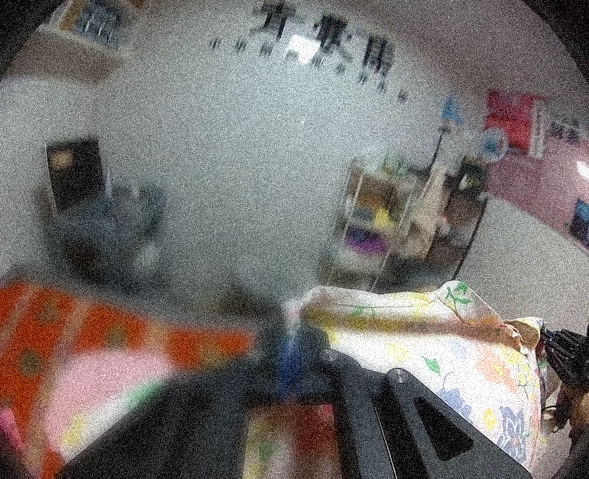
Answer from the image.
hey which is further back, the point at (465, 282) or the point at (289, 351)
The point at (465, 282) is more distant.

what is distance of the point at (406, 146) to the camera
The point at (406, 146) sits about 1085 mm away.

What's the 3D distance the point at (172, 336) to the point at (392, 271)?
About 1192 mm, straight-line.

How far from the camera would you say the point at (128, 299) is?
Approximately 461 mm.

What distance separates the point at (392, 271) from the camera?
That's 1247 mm.

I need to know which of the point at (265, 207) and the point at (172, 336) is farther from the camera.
The point at (265, 207) is farther.

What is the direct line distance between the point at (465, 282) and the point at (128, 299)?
I'd say 1706 mm.

